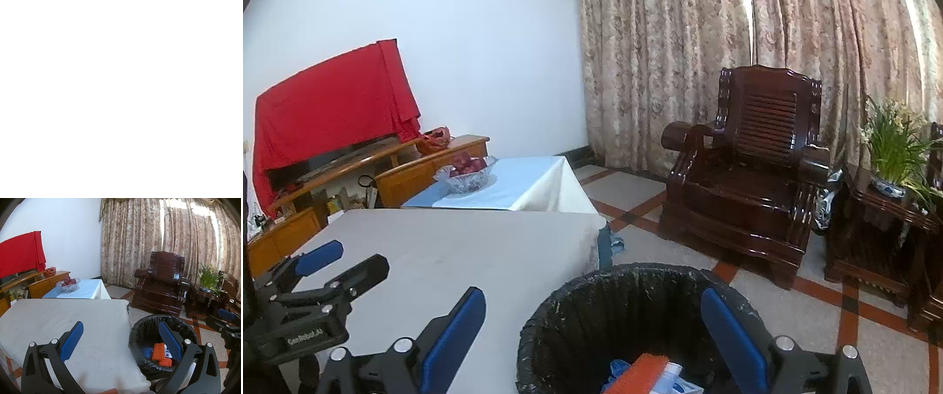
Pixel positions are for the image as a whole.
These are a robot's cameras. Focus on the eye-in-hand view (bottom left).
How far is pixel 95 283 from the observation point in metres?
1.047

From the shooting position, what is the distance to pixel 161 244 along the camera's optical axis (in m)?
1.642

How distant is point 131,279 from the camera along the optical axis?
2.288m

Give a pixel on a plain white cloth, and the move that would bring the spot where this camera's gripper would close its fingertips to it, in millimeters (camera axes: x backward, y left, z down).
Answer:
[63,317], offset (-339, 347, 87)

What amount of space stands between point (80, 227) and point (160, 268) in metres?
2.128

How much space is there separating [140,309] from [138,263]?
1.109m

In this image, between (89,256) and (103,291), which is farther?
(89,256)

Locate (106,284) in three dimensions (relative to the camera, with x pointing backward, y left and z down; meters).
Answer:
(-2.592, 0.426, -0.342)

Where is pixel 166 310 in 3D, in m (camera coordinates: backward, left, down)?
(-1.224, -0.659, 0.203)

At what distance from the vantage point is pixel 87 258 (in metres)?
2.195

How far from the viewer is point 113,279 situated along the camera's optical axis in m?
2.559

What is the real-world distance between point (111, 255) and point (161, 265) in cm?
131.2

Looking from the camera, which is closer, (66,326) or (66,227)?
(66,326)

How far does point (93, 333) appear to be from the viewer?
392 millimetres

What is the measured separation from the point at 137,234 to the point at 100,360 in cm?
232.9

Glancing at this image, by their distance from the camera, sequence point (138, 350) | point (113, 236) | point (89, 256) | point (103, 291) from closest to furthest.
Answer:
point (138, 350) < point (103, 291) < point (113, 236) < point (89, 256)

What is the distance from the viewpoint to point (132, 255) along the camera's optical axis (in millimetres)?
2018

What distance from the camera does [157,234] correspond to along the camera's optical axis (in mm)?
1590
